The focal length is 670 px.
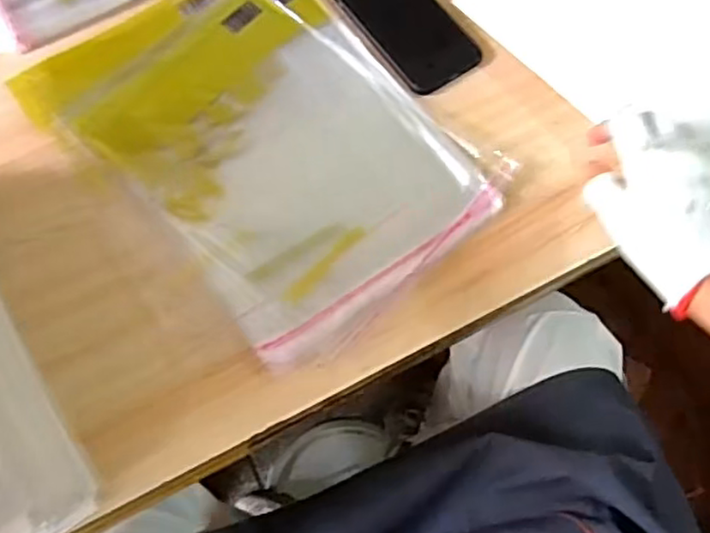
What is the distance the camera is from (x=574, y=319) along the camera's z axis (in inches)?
24.89

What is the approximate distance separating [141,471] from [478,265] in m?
0.30

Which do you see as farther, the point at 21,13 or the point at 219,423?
the point at 21,13

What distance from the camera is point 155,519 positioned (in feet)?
2.02

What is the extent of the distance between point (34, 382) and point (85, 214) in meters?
0.14

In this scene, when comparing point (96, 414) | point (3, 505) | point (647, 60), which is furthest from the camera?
point (647, 60)

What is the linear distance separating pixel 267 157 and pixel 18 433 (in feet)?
0.93

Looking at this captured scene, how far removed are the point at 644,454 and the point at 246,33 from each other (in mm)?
504

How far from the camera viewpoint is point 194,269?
0.55 metres

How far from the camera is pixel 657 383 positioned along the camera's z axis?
1.26 meters

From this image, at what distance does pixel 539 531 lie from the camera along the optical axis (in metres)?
0.53

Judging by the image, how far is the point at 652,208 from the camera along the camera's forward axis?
1.452 ft

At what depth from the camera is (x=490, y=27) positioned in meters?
0.61

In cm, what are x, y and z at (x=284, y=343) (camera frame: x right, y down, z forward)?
(-5.2, 5.8, 51.2)

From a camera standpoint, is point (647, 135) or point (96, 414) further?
point (96, 414)

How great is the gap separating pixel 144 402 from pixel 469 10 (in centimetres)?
43.7

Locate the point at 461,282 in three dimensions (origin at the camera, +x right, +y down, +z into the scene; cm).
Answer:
(8.6, 1.3, 53.7)

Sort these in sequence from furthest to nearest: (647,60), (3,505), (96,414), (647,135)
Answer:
(647,60) → (96,414) → (647,135) → (3,505)

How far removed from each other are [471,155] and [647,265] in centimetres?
18.0

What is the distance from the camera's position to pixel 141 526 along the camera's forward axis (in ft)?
2.00

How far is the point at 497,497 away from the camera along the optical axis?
57.3cm

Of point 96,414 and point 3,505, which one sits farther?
point 96,414

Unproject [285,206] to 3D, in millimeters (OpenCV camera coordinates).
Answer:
(-56, -50, 562)
